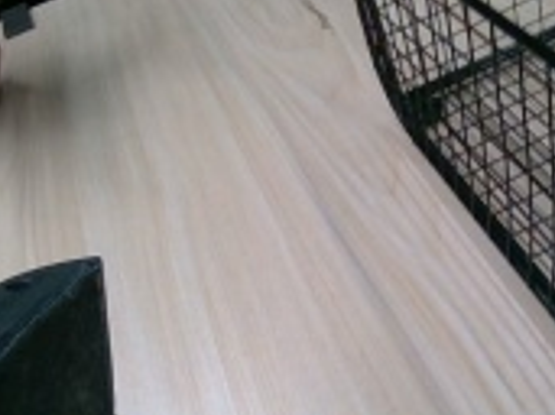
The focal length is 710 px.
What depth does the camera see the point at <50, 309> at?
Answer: It's roughly 3.2 inches from the lens.
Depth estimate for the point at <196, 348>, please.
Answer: I'd say 10.5 inches.
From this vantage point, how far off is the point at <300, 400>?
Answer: It's 9.3 inches away.
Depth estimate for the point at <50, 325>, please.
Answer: Maybe 3.2 inches.
